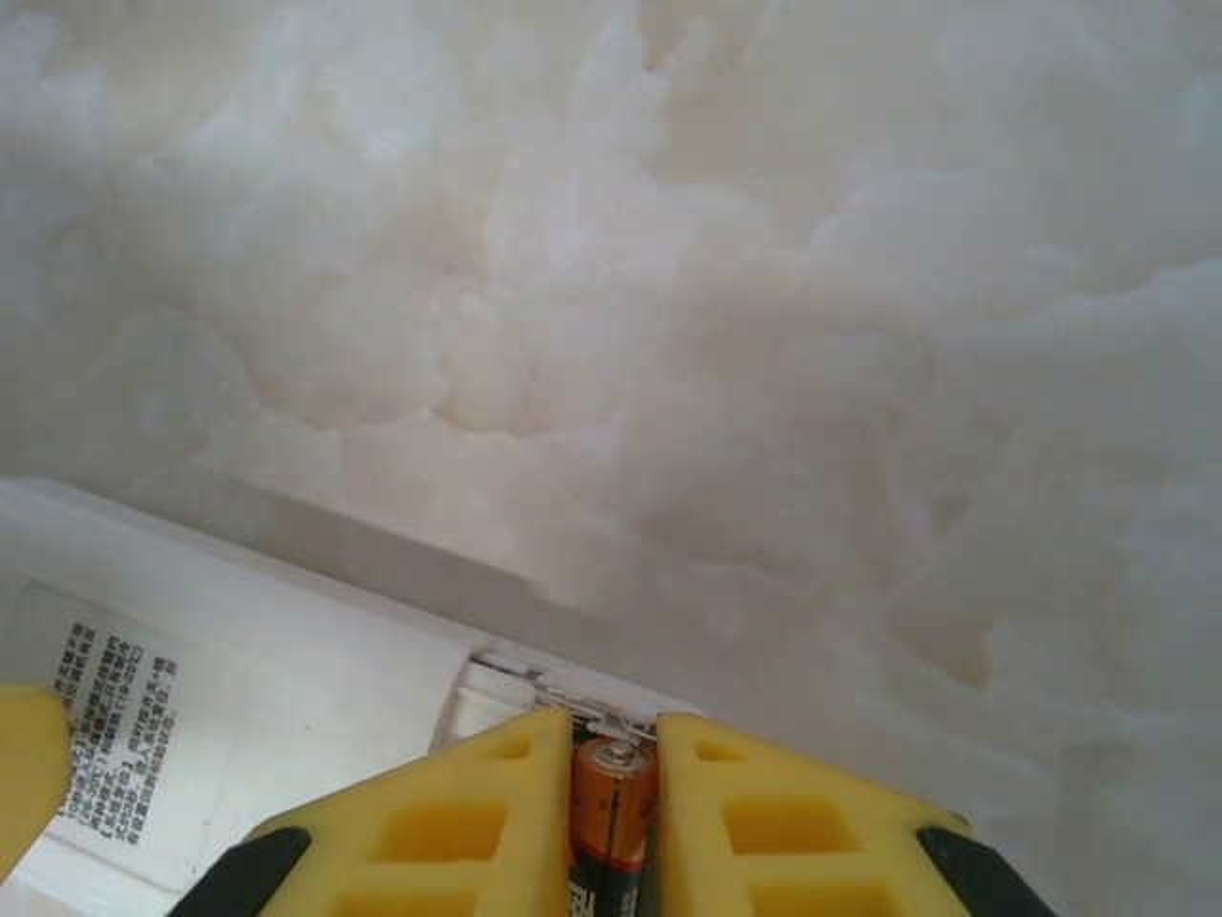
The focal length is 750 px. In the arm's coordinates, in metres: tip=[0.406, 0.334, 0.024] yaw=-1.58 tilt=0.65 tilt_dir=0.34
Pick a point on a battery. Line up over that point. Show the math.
Battery: at (613, 803)
Where the gripper would land: (616, 750)
Gap right in the image: about 0.002 m
Gap up in the image: about -0.004 m
Image right, in the arm's axes = (cos(yaw), sin(yaw)) = (cos(-1.58), sin(-1.58)) = (-0.009, -1.000)
Image up, in the arm's axes = (-sin(yaw), cos(yaw)) = (1.000, -0.009)
Move = gap right * image right + gap up * image up = 0.002 * (-0.009, -1.000) + (-0.004) * (1.000, -0.009) = (-0.004, -0.002) m
Goal = tip + move = (0.406, 0.334) + (-0.004, -0.002) = (0.402, 0.332) m
Length of the move = sqrt((-0.004)^2 + (-0.002)^2) = 0.004 m
Already lined up (within 0.02 m)? 0.004 < 0.02, so yes
